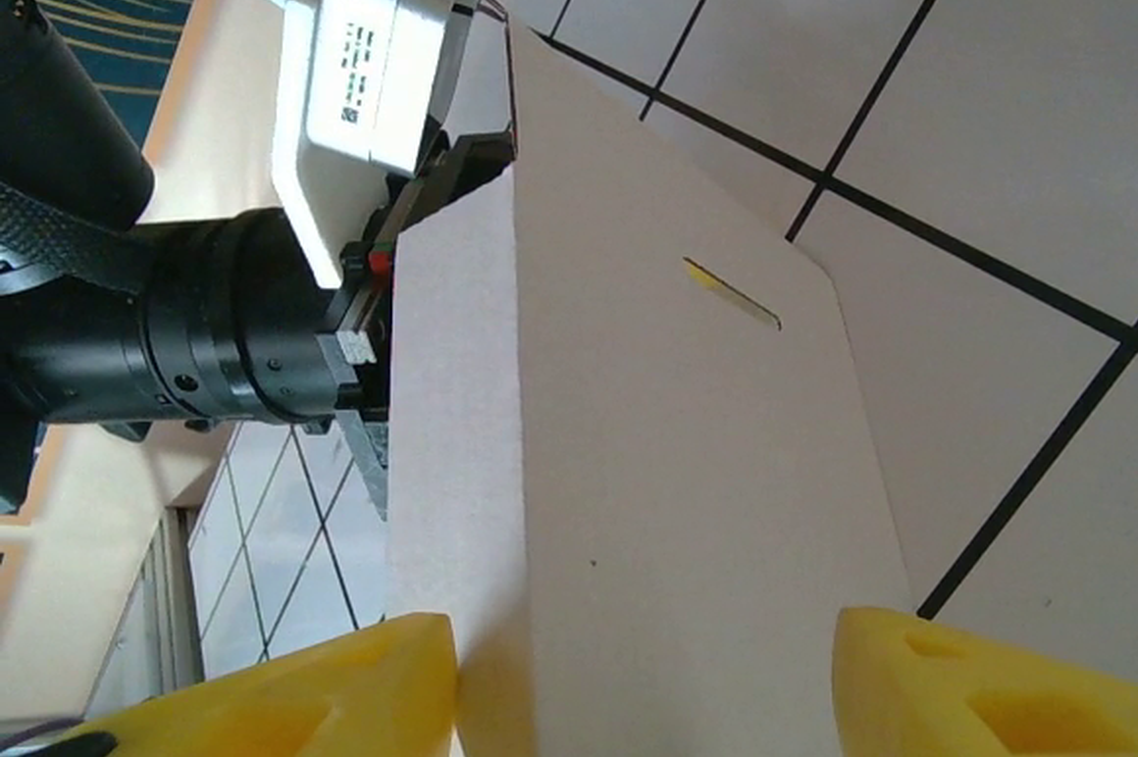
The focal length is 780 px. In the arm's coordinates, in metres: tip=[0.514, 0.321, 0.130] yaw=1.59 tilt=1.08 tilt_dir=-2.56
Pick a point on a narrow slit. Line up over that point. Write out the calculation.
Narrow slit: at (732, 293)
Spot straight below the gripper: (1015, 654)
Error right in the picture ≈ -0.023 m
Error up in the picture ≈ 0.075 m
Picture right, in the arm's axes = (cos(yaw), sin(yaw)) = (cos(1.59), sin(1.59)) = (-0.019, 1.000)
Picture up, in the arm's axes = (-sin(yaw), cos(yaw)) = (-1.000, -0.019)
Move = error right · picture right + error up · picture up = -0.023 · (-0.019, 1.000) + 0.075 · (-1.000, -0.019) = (-0.075, -0.024) m
Target = tip + move = (0.514, 0.321) + (-0.075, -0.024) = (0.439, 0.297) m
Length of the move = √((-0.075)² + (-0.024)²) = 0.079 m
Lined up before the move (within 0.02 m)? 0.079 ≥ 0.02, so no
